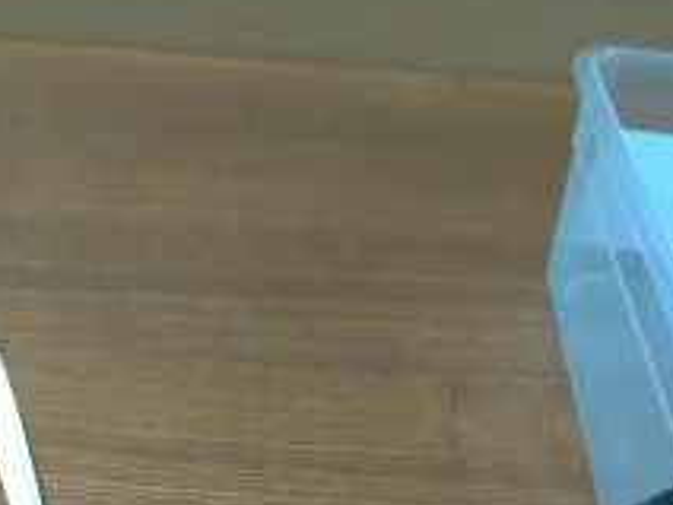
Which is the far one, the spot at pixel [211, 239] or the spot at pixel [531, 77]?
spot at pixel [531, 77]
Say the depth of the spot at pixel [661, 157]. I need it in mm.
442
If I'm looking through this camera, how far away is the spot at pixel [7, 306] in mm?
388
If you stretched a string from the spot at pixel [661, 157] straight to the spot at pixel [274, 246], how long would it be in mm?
163
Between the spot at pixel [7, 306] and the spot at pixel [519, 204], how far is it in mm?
248
